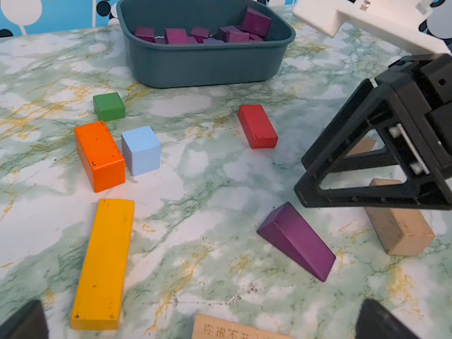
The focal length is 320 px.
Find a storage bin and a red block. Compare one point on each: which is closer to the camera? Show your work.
Storage bin: pixel (201, 65), depth ≈ 41.3 cm
Red block: pixel (257, 126), depth ≈ 37.0 cm
Comparison: 37.0 < 41.3
Answer: red block
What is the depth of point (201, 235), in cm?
27.3
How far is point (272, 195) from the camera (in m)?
0.315
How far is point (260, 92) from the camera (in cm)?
45.3
